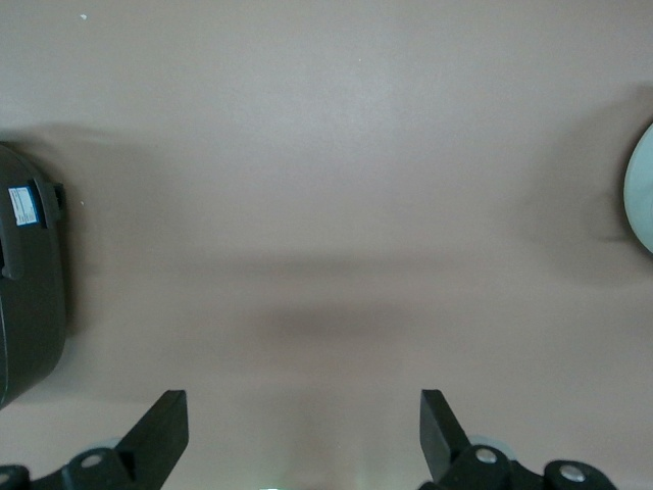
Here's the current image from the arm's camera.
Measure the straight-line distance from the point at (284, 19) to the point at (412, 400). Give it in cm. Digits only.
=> 56.9
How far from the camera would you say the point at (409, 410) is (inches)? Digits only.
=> 24.1
